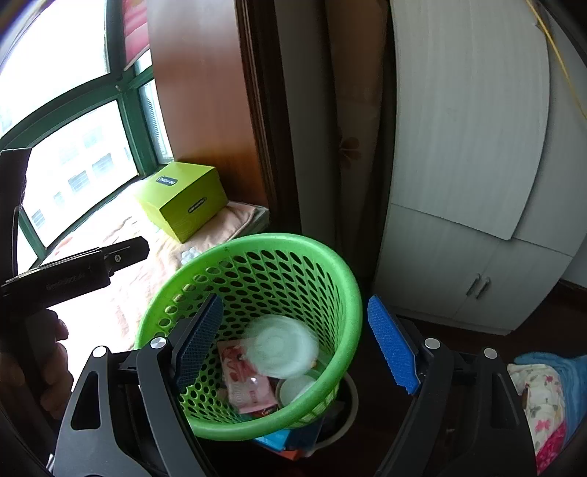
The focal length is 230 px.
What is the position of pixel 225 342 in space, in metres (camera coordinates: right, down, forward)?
(-0.115, 0.174, 0.331)

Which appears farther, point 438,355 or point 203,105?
point 203,105

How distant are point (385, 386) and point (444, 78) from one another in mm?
890

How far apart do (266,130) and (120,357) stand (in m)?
0.377

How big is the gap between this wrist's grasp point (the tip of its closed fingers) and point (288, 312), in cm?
27.4

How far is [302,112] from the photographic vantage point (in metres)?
0.441

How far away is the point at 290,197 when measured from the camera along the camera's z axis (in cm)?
48.1

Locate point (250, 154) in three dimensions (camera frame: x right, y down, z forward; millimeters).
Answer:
(-81, -149, 382)

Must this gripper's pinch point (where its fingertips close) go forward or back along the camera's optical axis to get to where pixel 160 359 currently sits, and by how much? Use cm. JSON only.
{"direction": "back", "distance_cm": 6.7}

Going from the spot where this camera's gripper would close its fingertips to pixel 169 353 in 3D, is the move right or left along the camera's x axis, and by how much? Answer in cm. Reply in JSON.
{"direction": "left", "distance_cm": 4.9}

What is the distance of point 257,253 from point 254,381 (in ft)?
0.672

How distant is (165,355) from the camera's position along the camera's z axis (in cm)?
6.6

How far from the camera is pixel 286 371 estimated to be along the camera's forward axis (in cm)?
30.6

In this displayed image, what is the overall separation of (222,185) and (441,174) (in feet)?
1.620

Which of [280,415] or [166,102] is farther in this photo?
[166,102]

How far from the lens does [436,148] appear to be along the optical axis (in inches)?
15.48

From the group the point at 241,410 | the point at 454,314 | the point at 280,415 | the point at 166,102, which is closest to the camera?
the point at 280,415

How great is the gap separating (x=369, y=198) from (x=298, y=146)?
33.3 cm

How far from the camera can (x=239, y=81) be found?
0.967ft

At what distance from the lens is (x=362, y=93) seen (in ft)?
1.576

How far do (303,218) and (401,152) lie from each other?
289mm

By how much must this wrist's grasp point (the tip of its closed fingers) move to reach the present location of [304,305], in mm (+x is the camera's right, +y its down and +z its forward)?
(14, 74, 228)

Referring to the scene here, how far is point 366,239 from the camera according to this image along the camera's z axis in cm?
78.5

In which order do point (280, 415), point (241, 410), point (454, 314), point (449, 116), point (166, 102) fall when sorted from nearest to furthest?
point (280, 415), point (241, 410), point (449, 116), point (166, 102), point (454, 314)

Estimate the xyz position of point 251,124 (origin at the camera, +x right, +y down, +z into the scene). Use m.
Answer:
(-0.073, -0.189, 0.340)

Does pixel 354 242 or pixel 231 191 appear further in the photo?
pixel 354 242

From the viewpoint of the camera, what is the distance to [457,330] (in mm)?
701
